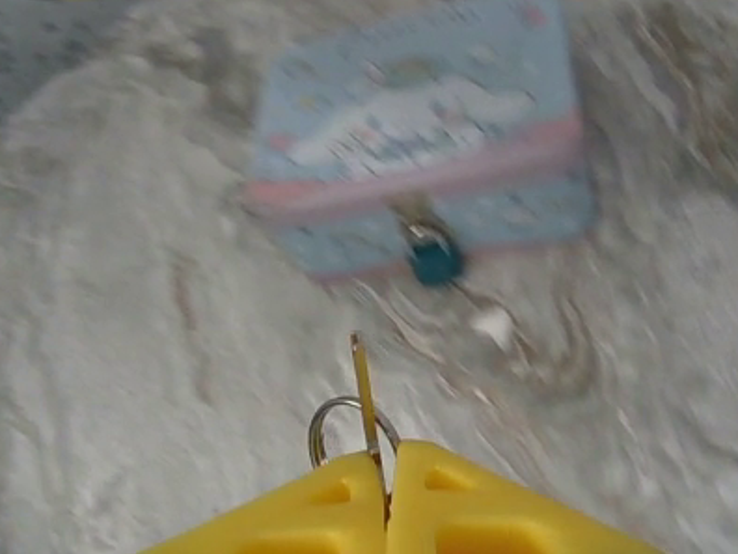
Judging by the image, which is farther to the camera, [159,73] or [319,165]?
[159,73]

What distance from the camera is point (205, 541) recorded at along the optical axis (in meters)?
0.072

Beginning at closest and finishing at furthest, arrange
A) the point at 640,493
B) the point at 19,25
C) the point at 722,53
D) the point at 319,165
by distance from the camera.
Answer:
the point at 640,493 → the point at 319,165 → the point at 722,53 → the point at 19,25

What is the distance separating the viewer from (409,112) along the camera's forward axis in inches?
14.26

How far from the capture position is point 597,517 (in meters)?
0.308

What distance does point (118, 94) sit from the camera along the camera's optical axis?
61.4 centimetres

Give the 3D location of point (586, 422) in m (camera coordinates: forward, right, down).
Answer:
(0.328, 0.096, 0.064)

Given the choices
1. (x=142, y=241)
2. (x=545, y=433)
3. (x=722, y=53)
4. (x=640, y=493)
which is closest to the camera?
(x=640, y=493)

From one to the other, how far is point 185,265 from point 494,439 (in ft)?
0.775

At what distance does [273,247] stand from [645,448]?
0.243m

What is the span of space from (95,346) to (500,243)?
262 millimetres

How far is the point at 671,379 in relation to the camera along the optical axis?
323 mm

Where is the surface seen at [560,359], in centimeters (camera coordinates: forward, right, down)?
(34.8, 9.0, 3.8)

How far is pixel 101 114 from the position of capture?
608 mm

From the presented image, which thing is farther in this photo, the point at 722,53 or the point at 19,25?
the point at 19,25

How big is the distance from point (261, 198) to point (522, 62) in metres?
0.148

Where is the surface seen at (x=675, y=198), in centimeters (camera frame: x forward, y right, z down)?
(36.7, 15.7, -4.0)

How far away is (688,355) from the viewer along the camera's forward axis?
326mm

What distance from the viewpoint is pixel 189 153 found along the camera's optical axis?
53.4 centimetres

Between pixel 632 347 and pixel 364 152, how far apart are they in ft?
0.518

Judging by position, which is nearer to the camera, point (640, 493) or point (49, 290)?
point (640, 493)

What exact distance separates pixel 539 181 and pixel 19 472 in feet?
1.108

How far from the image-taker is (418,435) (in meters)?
0.355
